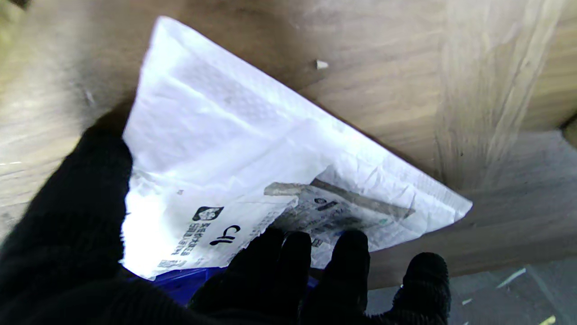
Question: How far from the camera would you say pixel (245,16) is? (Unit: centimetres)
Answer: Approximately 7 cm.

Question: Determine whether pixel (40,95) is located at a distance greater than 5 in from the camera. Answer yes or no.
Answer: no

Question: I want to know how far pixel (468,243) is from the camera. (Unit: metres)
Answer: Roughly 0.25 m.

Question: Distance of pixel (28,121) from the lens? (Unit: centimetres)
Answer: Close to 9 cm.

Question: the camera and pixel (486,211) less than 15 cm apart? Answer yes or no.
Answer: no

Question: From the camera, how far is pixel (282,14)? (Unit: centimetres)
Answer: Maybe 7 cm.

